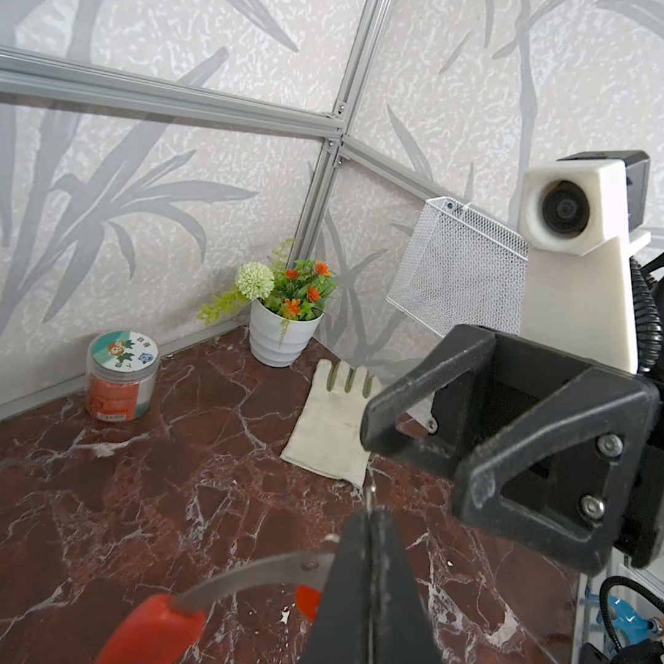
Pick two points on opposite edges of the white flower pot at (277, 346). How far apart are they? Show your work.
Real size ≈ 10.4 cm
Opposite edges: (249, 329), (306, 345)
Size in the image = √((306 - 249)² + (345 - 329)²) = 59 px
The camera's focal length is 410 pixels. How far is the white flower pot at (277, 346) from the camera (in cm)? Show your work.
Distance from the camera = focal length · real size / size in the image = 410 · 10.4 / 59 = 72.3 cm
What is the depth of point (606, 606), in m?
0.566
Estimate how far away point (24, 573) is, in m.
0.399
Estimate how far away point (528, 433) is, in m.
0.124
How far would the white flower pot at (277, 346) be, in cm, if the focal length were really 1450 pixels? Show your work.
Distance from the camera = focal length · real size / size in the image = 1450 · 10.4 / 59 = 255.6 cm
